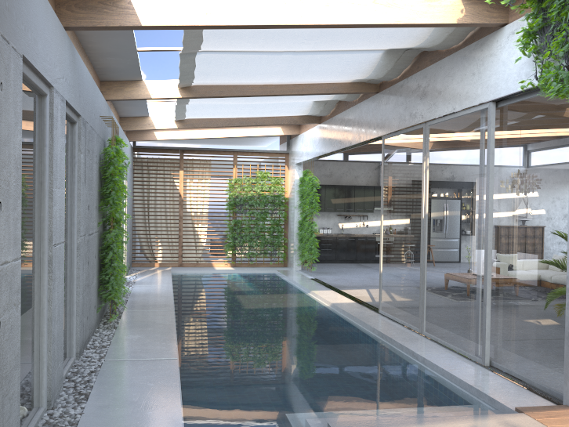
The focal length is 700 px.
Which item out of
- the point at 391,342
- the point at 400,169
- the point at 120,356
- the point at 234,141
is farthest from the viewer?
the point at 234,141

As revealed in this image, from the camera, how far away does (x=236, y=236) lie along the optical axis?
722 inches

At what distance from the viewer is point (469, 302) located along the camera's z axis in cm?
749

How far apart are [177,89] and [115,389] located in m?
5.48

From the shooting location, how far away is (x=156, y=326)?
9199 mm

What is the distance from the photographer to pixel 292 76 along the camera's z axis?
966 centimetres

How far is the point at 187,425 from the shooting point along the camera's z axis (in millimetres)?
5302

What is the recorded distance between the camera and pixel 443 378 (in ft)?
22.4

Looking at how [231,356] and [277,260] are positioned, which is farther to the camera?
[277,260]

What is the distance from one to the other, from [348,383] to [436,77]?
4.01m

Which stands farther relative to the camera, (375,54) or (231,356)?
(375,54)

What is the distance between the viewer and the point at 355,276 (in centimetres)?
1652

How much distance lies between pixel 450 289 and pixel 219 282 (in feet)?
26.4

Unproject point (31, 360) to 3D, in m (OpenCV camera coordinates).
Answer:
(-1.80, 1.05, 5.01)

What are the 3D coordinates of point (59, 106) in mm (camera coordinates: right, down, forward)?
(-1814, -868, 5719)

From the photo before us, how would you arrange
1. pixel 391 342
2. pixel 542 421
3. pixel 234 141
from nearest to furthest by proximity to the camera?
1. pixel 542 421
2. pixel 391 342
3. pixel 234 141

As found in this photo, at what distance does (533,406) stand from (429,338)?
2954mm

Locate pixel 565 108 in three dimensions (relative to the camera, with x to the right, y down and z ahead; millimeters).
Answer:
(2402, -898, 5866)

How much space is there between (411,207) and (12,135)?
6.27m

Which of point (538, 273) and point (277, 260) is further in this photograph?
point (277, 260)

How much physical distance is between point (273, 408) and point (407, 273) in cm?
416

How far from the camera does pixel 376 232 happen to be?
21.0 meters

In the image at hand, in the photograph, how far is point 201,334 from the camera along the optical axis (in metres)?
9.03
